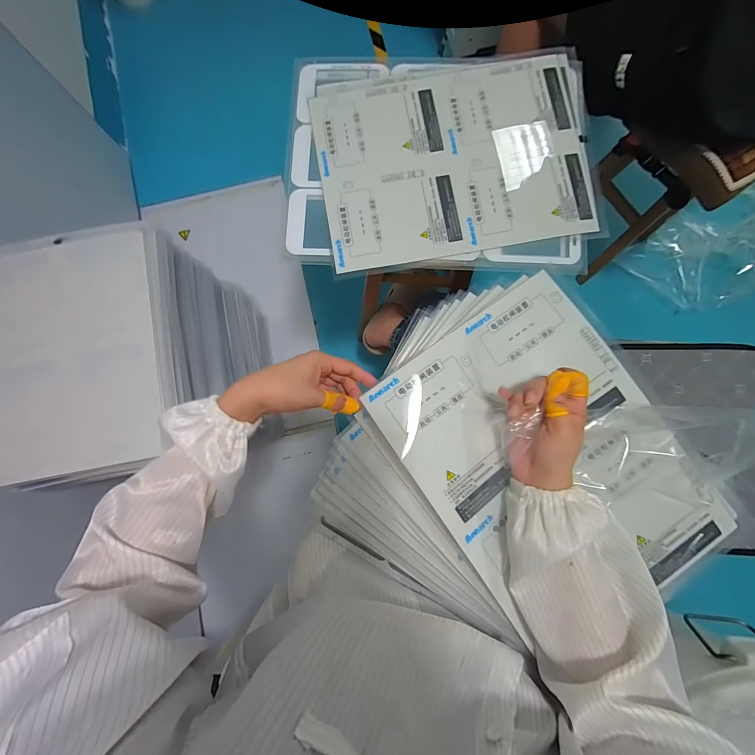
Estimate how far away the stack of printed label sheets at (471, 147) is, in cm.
47.1
